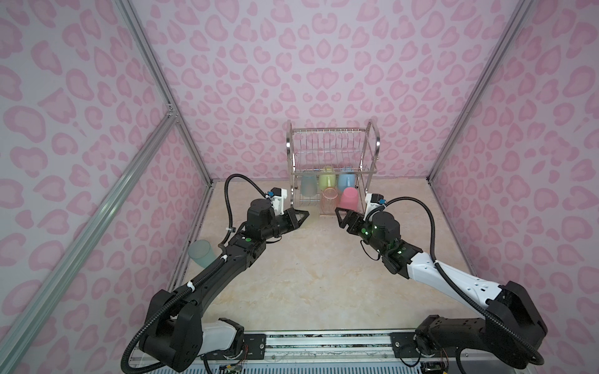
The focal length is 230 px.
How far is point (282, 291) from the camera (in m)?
0.87
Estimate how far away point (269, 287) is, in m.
0.88
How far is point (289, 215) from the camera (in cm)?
69.7
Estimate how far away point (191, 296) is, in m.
0.44
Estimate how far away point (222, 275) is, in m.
0.50
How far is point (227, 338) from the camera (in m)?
0.61
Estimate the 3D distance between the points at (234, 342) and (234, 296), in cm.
22.3
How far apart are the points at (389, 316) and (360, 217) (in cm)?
39.2
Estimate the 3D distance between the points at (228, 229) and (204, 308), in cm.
25.4
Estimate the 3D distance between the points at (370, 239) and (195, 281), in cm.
46.0
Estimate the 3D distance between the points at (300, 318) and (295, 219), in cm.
36.2
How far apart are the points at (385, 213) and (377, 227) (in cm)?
5.2
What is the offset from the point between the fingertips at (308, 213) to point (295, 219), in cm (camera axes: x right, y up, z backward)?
-3.9, -1.5, 8.1
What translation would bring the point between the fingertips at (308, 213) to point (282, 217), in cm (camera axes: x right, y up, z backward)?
-7.7, -0.8, 8.0
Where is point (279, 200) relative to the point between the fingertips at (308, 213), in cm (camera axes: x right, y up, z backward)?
-9.0, 4.4, 5.0
